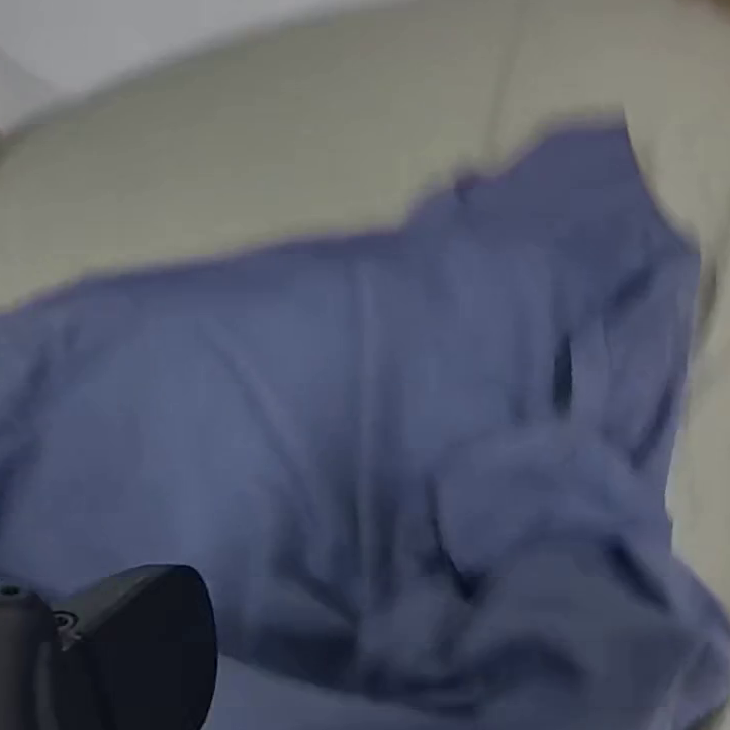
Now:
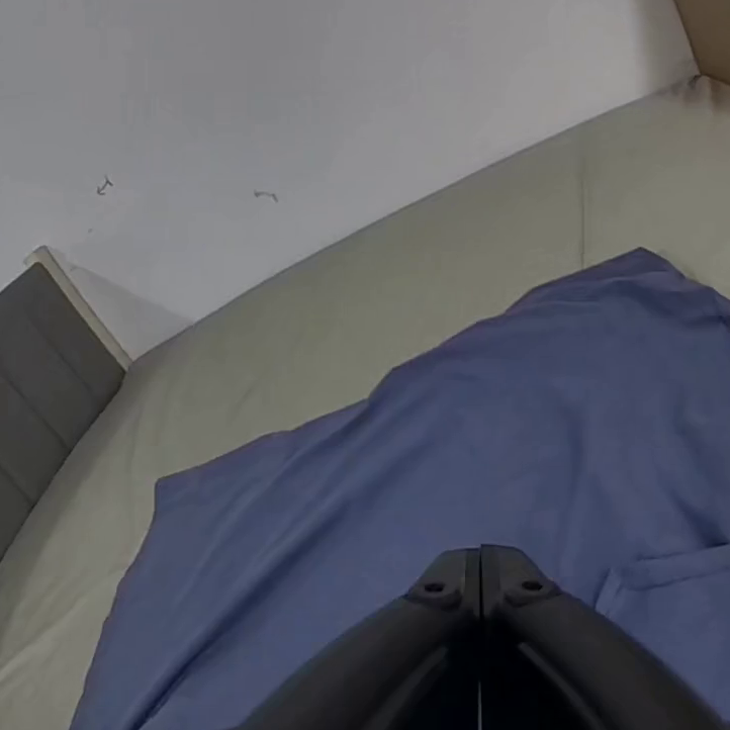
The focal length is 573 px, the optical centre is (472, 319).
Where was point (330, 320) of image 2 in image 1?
[209, 108]
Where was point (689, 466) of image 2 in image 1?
[575, 338]
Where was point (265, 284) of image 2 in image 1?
[151, 65]
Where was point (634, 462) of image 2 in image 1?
[514, 319]
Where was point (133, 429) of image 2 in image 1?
out of view
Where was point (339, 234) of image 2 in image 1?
[242, 24]
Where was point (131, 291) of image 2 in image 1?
[10, 56]
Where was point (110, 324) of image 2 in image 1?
out of view
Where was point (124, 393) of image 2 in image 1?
out of view
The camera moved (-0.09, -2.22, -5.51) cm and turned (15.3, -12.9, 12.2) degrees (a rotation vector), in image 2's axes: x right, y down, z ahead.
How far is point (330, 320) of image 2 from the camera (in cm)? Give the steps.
Match in image 1: (209, 108)
Lens distortion: too large to triangulate
Estimated depth ≈ 83.6 cm
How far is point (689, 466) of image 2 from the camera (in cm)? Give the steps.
Match in image 1: (575, 338)
Lens distortion: too large to triangulate
Estimated depth ≈ 34.6 cm
